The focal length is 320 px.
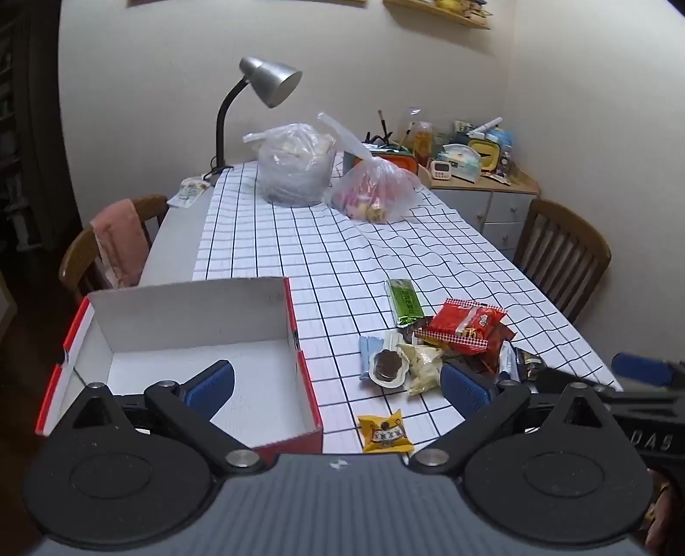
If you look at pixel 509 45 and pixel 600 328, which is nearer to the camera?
pixel 600 328

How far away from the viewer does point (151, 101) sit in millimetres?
848

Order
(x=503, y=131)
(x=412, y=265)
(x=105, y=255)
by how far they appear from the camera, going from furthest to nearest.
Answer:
(x=503, y=131) > (x=105, y=255) > (x=412, y=265)

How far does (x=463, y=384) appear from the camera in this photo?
11.0cm

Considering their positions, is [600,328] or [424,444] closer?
[424,444]

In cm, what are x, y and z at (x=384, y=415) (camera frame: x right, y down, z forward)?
(5.1, 16.7, 36.6)

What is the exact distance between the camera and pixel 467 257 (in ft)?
2.26

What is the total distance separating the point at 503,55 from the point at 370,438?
159.2 cm

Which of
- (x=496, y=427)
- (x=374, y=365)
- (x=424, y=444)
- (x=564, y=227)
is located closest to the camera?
(x=496, y=427)

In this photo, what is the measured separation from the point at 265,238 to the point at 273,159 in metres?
0.23

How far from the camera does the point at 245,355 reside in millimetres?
423

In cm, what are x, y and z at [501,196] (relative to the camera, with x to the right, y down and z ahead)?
(61.7, -32.1, 112.0)

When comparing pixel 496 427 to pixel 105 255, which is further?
pixel 105 255

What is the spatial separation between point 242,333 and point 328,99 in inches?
37.81

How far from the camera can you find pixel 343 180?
77.2 cm

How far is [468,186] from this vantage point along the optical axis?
1054mm

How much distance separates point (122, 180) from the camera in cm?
95.7

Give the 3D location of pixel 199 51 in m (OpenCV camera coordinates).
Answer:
(-0.476, -0.770, 0.809)

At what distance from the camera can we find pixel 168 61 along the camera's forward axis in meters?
0.79

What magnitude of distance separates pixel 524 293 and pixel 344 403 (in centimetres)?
45.2

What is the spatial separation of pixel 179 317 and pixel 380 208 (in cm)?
53.0

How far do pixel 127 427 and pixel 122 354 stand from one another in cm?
42.8

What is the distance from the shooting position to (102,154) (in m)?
0.88
